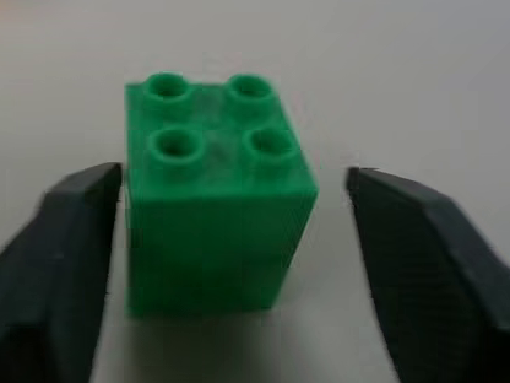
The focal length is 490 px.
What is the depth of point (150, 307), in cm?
10.2
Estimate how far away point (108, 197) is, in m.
0.09
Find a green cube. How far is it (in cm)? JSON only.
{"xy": [218, 193], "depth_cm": 8.2}
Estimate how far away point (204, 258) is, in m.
0.09
